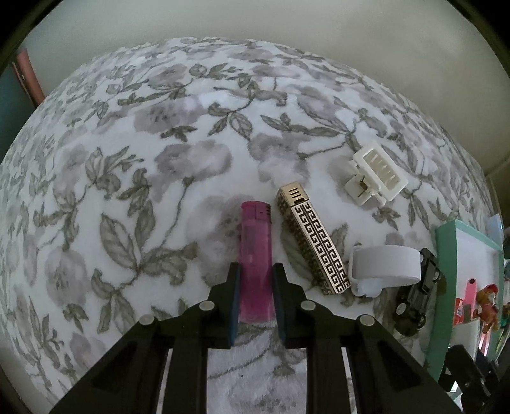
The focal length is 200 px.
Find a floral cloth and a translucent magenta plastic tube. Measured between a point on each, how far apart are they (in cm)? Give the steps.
Floral cloth: pixel (126, 180), depth ≈ 14.2 cm
Translucent magenta plastic tube: pixel (255, 258), depth ≈ 11.9 cm
Difference in the image plane ≈ 12.5 cm
Depth difference = 14.2 - 11.9 = 2.3 cm
Total distance = √(difference in the image plane² + depth difference²) = √(12.5² + 2.3²) = 12.7 cm
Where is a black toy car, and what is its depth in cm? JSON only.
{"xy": [408, 299], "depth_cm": 10.4}
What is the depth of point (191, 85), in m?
0.193
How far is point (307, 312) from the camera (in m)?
0.071
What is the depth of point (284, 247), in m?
0.134
